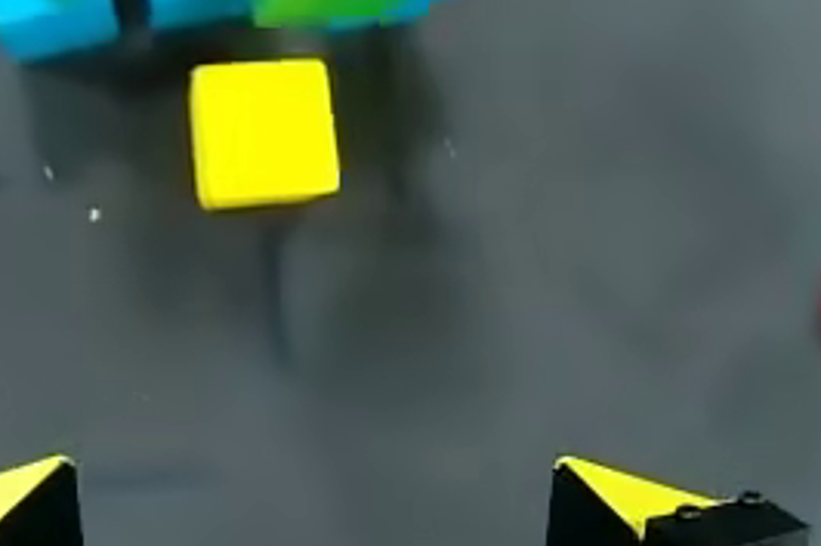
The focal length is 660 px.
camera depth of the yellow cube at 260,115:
14.1cm
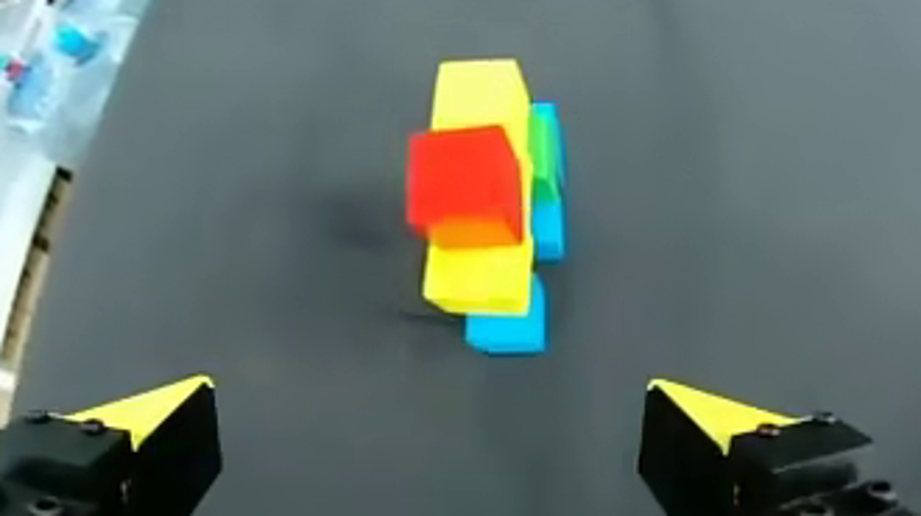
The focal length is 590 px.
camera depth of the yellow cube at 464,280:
19.2cm
